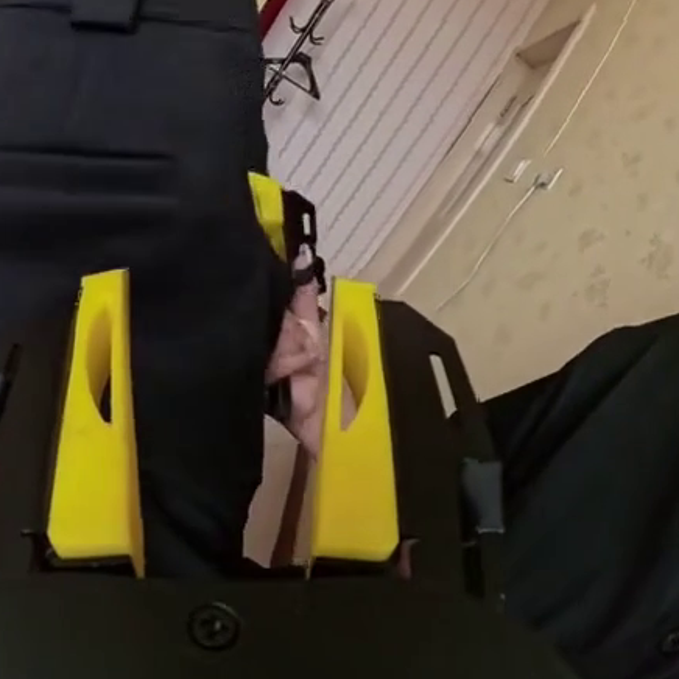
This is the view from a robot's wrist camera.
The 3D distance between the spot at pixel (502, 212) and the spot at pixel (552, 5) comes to 7.9 ft.
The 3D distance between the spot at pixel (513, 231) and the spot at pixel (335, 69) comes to 7.4 ft.
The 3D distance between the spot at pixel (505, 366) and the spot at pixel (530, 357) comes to 0.3 ft.
